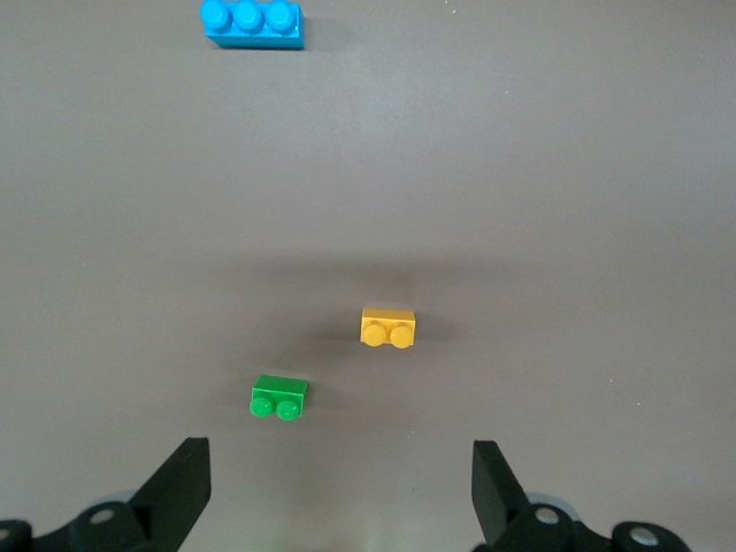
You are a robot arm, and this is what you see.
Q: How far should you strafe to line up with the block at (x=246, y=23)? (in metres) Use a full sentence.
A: Laterally, the block at (x=246, y=23) lies away from the gripper tips by 0.112 metres left.
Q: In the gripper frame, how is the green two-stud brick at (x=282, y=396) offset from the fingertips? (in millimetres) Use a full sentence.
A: The TCP reaches the green two-stud brick at (x=282, y=396) after a tool-frame translation of 98 millimetres left, 109 millimetres down and 364 millimetres forward.
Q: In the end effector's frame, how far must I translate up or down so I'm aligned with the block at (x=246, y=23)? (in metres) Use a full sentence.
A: For the arm to point straight at the block at (x=246, y=23), its up/down shift in the gripper frame is 0.289 metres up.
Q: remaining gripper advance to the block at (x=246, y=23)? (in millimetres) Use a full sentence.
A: Along the gripper's pointing direction, the block at (x=246, y=23) lies ahead of the fingertips by 293 millimetres.
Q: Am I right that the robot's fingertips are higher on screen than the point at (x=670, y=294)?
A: No.
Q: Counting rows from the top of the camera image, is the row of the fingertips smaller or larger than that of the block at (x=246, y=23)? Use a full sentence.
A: The row number is larger for the fingertips.
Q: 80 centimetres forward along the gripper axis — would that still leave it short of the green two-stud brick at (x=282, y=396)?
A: no
